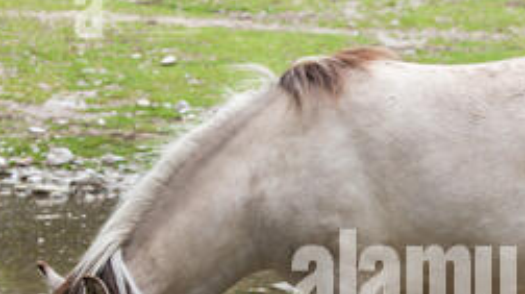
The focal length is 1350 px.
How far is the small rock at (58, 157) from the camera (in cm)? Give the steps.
Endpoints: (46, 156), (74, 156)
Real size ≈ 35.8 cm
Size in the image = 74 - 46 = 28 px
Distance = focal length * real size / size in the image = 1350 * 35.8 / 28 = 1726.1 cm
